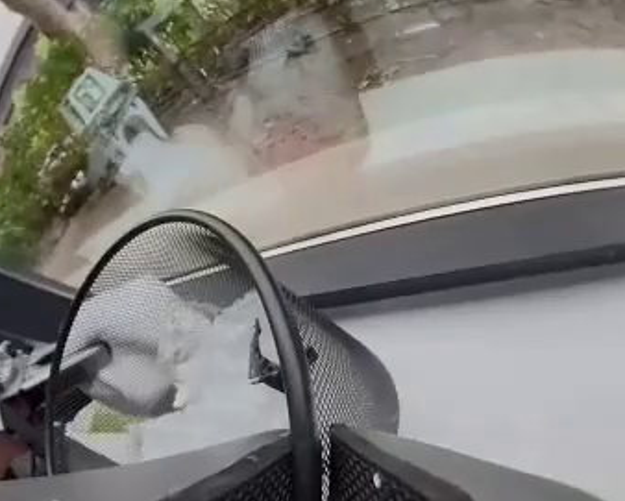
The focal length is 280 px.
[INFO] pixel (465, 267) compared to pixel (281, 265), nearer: pixel (465, 267)
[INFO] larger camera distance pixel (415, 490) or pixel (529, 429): pixel (529, 429)
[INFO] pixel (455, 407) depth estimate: 24.0 centimeters
